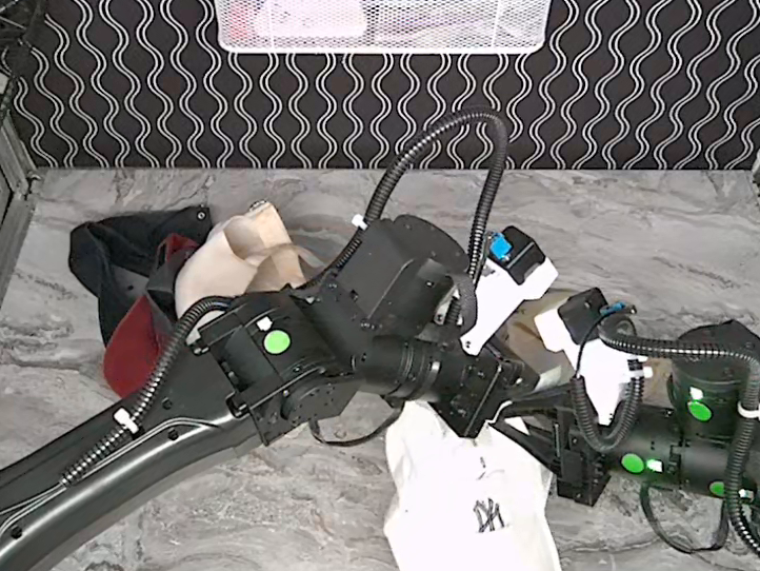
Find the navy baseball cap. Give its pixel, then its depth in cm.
(123, 252), 99.6 cm
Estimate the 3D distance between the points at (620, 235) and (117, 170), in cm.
78.5
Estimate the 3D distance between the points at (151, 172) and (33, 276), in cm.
24.4
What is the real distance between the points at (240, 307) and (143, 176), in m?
0.782
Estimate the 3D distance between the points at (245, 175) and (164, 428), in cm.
83.5
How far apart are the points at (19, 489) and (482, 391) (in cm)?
30.3
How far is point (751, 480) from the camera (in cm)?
51.3
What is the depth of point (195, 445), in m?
0.441
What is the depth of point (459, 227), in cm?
117.3
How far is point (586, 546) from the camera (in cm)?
87.4
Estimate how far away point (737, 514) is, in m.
0.498
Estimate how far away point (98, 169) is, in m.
1.254
